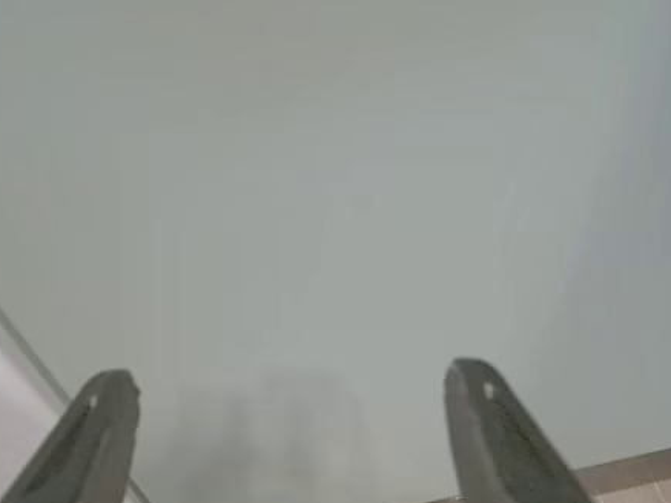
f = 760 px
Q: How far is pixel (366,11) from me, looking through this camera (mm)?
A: 214
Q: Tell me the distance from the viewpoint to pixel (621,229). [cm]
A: 29.3
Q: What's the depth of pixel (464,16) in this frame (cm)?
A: 22.0
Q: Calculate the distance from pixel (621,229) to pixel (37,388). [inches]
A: 9.5
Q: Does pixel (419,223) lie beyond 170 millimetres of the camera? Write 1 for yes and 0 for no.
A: 1
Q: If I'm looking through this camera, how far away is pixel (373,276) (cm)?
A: 28.8
